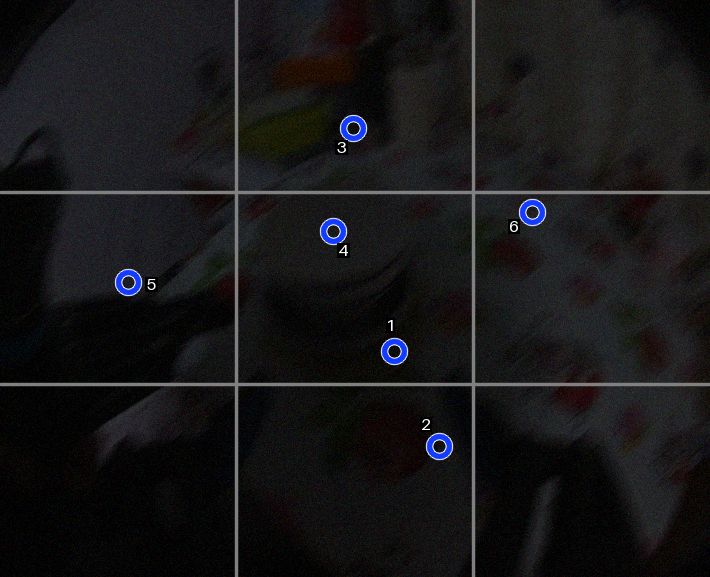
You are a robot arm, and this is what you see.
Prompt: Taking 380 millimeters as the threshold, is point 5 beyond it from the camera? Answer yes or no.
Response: yes

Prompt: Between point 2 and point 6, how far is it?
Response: In the real scene, point 6 and point 2 are separated by 359 millimeters, point to point.

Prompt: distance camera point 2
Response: The camera is separated from point 2 by 184 millimeters.

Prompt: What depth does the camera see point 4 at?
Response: From the lens, point 4 is about 204 millimeters away.

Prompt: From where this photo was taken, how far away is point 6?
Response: The camera's distance to point 6 comes out to 337 millimeters.

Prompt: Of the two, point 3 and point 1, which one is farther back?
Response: Between point 1 and point 3, the one that lies farther from the camera is point 3.

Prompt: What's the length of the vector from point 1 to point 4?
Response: The vector from point 1 to point 4 has a length of 103 millimeters.

